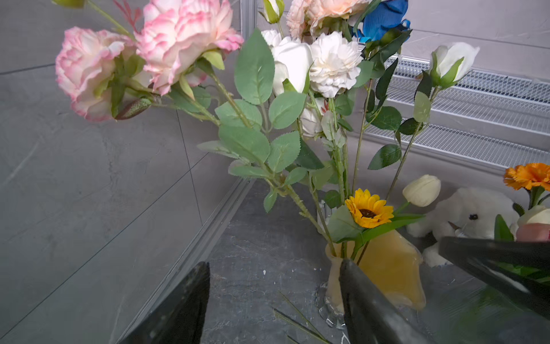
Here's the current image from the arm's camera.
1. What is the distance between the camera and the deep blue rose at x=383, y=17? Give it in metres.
0.246 metres.
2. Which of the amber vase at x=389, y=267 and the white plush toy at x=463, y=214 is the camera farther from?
The white plush toy.
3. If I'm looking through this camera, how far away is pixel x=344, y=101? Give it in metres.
0.259 metres.
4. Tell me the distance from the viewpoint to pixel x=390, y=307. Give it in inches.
2.6 inches.
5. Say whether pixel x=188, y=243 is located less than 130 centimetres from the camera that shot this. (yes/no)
Yes.
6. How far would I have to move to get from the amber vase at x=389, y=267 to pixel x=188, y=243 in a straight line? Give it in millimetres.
500 millimetres.
